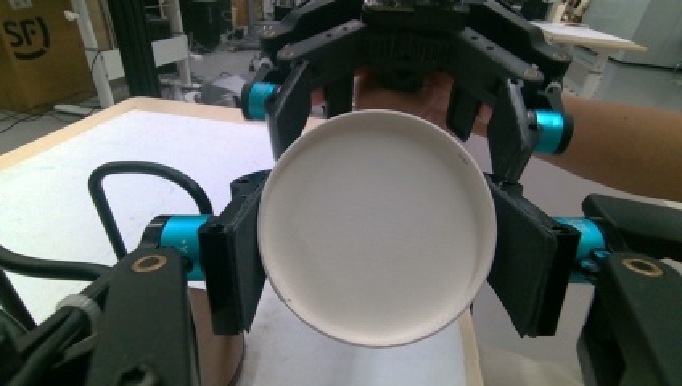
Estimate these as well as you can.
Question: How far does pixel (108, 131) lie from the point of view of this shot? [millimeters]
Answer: The depth is 531 mm.

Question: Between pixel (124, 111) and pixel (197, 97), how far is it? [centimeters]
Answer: I'd say 174.1 cm.

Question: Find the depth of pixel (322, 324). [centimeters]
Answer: Approximately 7.3 cm.

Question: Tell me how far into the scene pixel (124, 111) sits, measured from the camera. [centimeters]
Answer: Maybe 60.5 cm.

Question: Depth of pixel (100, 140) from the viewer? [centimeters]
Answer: Roughly 50.2 cm.

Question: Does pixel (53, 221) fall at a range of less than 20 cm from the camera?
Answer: No.

